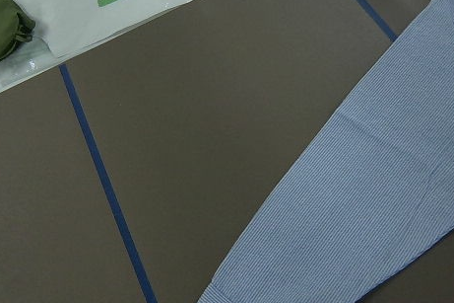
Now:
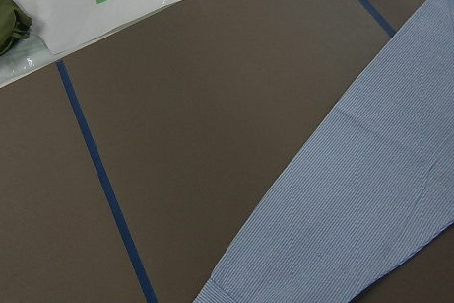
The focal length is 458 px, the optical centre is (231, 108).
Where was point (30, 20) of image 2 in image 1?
[33, 23]
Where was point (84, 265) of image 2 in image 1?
[85, 268]
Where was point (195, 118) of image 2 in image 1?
[197, 122]
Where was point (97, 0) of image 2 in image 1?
[100, 3]
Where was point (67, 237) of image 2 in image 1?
[69, 240]
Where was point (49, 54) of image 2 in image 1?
[52, 57]
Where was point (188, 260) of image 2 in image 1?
[189, 263]
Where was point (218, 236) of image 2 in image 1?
[219, 240]
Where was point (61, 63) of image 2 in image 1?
[64, 66]
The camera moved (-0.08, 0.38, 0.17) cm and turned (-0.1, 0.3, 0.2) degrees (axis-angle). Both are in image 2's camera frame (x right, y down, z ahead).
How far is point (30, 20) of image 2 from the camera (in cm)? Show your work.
In image 1: (33, 23)
Lens distortion: small
With the camera's turn undone = (33, 23) rotated by (0.1, -0.3, -0.2) degrees = (30, 23)
Disparity in y = 23 - 20 = 3 px, too small to triangulate
Depth by eye: about 78.6 cm
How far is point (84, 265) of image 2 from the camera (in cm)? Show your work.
In image 1: (85, 268)
Lens distortion: small
With the camera's turn undone = (85, 268) rotated by (0.1, -0.3, -0.2) degrees = (83, 268)
Disparity in y = 268 - 265 = 3 px, too small to triangulate
Depth by eye: about 50.3 cm
